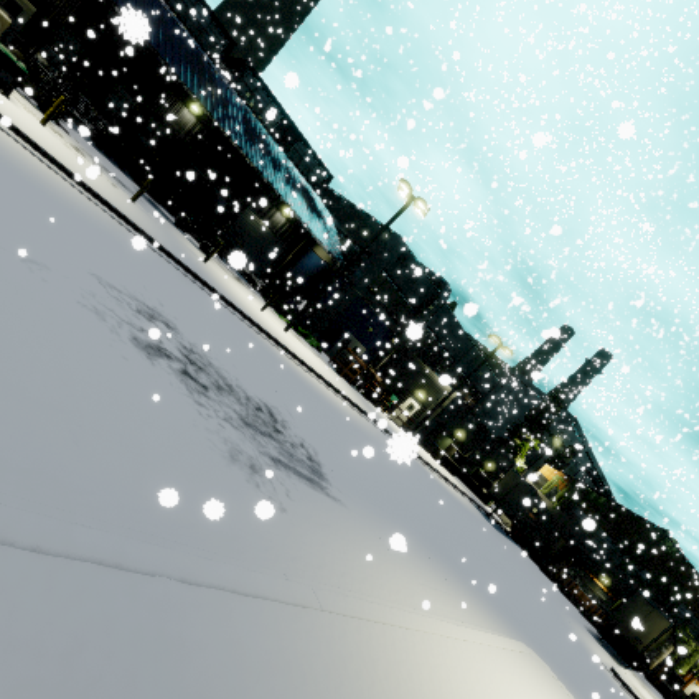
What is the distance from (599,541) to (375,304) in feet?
103

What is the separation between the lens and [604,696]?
17.4m

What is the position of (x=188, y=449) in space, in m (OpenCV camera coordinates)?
(-2.26, 1.44, 7.35)

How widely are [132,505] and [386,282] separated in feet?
124

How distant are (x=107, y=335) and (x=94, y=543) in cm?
539

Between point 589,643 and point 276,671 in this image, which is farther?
point 589,643

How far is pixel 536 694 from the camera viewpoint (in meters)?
9.83

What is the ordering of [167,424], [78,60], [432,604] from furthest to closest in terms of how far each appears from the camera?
[78,60] > [432,604] > [167,424]

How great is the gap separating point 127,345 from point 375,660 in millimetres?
6264

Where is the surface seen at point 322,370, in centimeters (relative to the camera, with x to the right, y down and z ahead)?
(-144, 124, 2832)

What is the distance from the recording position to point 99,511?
4678mm

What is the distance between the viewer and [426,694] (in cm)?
603

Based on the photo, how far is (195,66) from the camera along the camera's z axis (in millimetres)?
32665

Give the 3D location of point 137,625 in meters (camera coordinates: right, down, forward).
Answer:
(-1.48, 1.94, 3.50)

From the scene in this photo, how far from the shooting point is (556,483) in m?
52.7

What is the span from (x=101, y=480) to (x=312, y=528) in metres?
4.25

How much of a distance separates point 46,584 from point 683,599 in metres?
53.3

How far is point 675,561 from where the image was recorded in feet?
144

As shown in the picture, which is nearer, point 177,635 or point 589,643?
point 177,635

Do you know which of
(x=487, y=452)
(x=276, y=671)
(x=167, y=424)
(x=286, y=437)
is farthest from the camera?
(x=487, y=452)

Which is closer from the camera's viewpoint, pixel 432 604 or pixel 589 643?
pixel 432 604

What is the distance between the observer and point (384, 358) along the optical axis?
4434cm

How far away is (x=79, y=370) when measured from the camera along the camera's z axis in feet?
22.3
